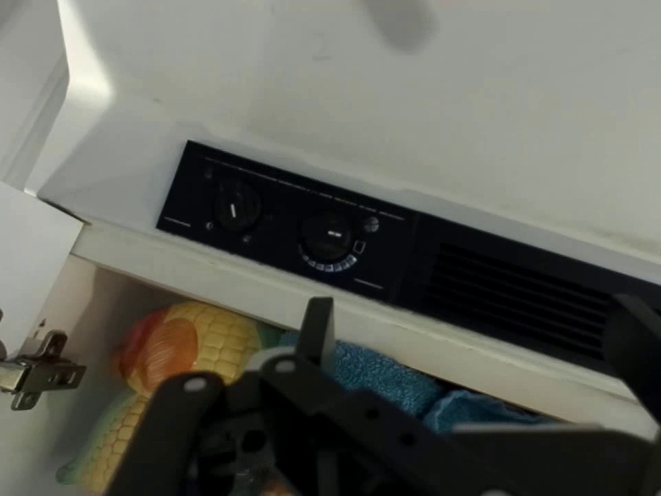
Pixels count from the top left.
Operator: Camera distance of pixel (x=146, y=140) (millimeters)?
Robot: Roughly 291 mm.
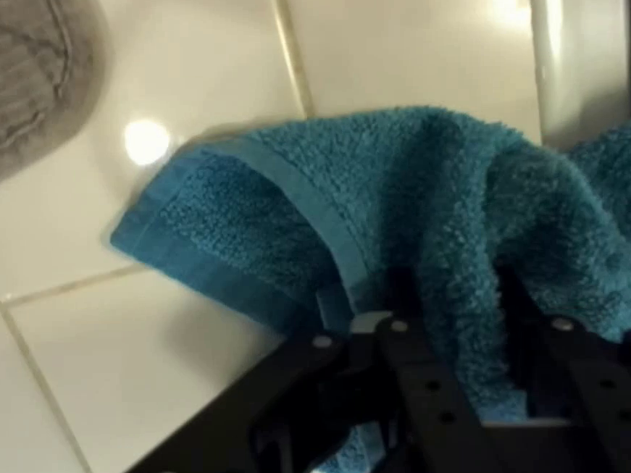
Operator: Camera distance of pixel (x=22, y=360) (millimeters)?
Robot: Roughly 183 mm.
